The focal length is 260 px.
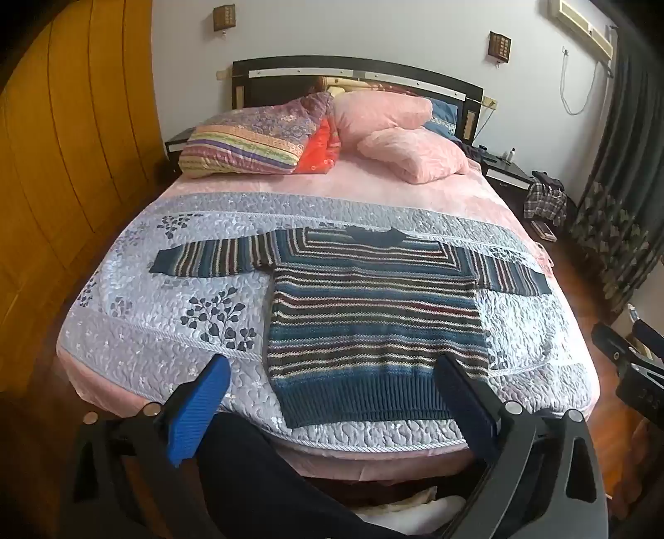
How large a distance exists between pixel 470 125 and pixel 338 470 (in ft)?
7.337

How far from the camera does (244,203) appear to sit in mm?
831

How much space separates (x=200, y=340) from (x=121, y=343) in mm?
224

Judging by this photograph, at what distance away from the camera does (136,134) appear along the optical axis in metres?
1.404

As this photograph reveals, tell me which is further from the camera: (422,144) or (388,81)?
(388,81)

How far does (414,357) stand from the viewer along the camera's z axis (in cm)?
49.2

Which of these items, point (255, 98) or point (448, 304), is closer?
point (448, 304)

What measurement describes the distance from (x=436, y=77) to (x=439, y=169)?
1.076m

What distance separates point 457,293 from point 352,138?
2.935ft

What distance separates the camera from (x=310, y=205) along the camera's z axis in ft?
2.768

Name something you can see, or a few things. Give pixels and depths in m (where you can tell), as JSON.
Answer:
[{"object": "striped knitted sweater", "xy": [373, 307], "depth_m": 0.569}, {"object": "quilted bedspread", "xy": [166, 331], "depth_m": 0.481}, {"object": "dark headboard", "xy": [356, 75], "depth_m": 1.381}, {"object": "wooden wardrobe", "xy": [62, 165]}, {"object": "striped folded quilt", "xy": [252, 141], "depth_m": 0.850}]

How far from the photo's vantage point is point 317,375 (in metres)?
0.456

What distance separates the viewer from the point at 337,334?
51.7 centimetres

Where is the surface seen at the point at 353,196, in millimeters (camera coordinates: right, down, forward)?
(81, -318, 914)

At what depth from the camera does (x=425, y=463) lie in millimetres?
416

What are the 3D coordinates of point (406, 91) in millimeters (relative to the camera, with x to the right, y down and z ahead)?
(425, -1085, 1109)

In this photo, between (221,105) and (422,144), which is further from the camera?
(221,105)

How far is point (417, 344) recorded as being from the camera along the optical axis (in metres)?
0.512
